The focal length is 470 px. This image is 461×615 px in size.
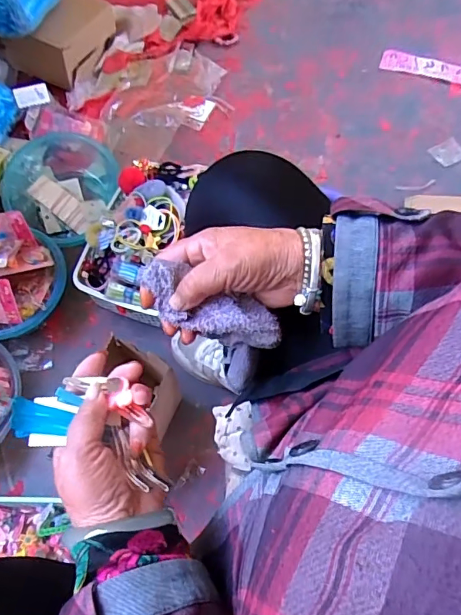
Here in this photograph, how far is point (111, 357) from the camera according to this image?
749 millimetres

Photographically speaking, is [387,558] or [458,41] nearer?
[387,558]

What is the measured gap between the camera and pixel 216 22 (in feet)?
4.092

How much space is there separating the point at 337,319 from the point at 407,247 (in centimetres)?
6.8

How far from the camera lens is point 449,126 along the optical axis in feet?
3.695

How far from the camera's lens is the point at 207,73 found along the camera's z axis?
120.8 cm

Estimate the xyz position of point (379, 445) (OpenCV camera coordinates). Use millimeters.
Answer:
(64, 60, 201)

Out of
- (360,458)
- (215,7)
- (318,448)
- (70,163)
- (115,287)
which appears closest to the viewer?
(360,458)

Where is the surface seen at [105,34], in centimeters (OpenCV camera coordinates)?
(-30.2, -64.3, 118.5)

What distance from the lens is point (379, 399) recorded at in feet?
0.741

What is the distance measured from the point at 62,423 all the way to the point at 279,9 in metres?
1.316

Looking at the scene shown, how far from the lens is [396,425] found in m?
0.206

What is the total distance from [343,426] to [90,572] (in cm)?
17.5

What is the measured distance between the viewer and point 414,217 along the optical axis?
35.7 centimetres

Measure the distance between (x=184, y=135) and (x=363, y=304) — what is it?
0.869 metres

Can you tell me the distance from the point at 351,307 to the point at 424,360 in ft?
0.402

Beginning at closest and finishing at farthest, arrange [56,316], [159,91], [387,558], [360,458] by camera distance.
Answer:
[387,558]
[360,458]
[56,316]
[159,91]

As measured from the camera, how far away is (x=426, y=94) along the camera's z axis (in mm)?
1180

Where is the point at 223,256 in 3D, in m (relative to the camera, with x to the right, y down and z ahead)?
(-0.006, -0.035, 0.343)

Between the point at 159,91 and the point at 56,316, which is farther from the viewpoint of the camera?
the point at 159,91

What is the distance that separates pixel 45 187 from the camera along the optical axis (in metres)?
0.957

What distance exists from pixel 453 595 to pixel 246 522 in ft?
0.581

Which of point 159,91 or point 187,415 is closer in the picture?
point 187,415
